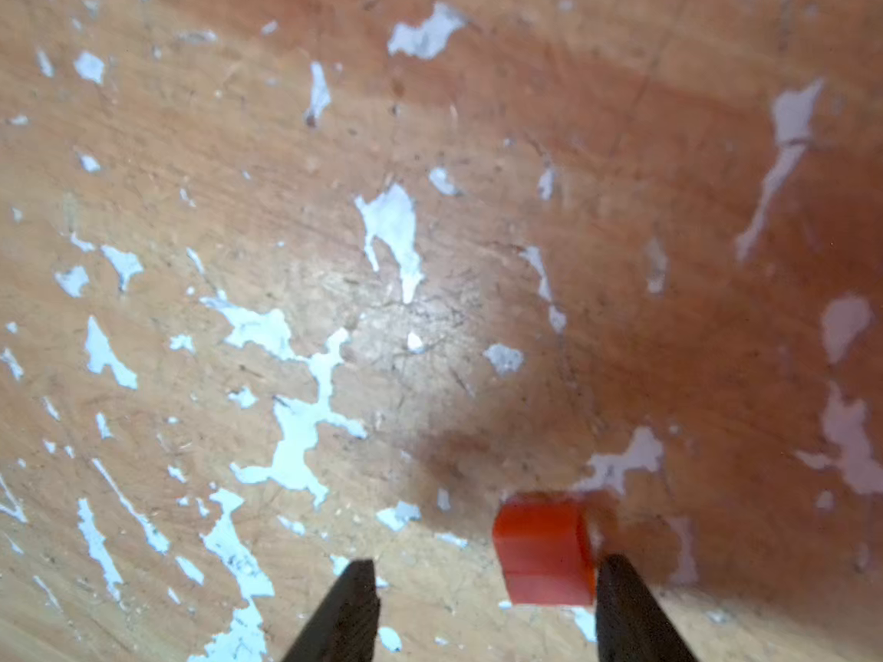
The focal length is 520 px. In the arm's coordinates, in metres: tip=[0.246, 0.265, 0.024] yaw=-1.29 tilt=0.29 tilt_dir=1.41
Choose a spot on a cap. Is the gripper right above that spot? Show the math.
Cap: pixel (545, 550)
Spot straight below the gripper: (499, 566)
Error right in the image ≈ 0.009 m
Error up in the image ≈ 0.007 m
Image right, in the arm's axes = (cos(yaw), sin(yaw)) = (cos(-1.29), sin(-1.29)) = (0.277, -0.961)
Image up, in the arm's axes = (-sin(yaw), cos(yaw)) = (0.961, 0.277)
Move = error right × image right + error up × image up = 0.009 × (0.277, -0.961) + 0.007 × (0.961, 0.277) = (0.009, -0.007) m
New position = tip + move = (0.246, 0.265) + (0.009, -0.007) = (0.255, 0.258) m
Distance to move = √(0.009² + (-0.007)²) = 0.011 m
Lined up (within 0.02 m)? 0.011 < 0.02, so yes
